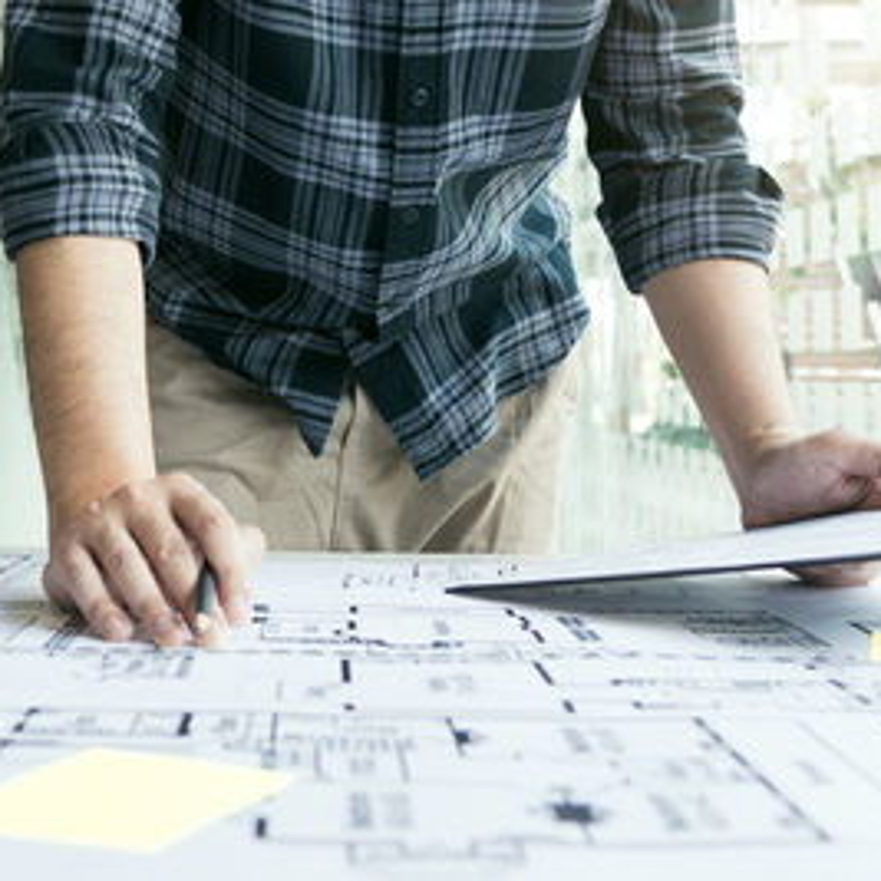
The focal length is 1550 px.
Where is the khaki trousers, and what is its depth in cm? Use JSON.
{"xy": [358, 463], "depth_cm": 110.1}
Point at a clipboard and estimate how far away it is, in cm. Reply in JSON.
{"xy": [806, 542], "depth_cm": 70.4}
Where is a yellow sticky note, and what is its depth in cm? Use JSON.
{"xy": [113, 800], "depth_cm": 42.4}
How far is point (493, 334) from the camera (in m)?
1.08
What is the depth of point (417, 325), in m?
1.06
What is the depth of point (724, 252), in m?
0.98
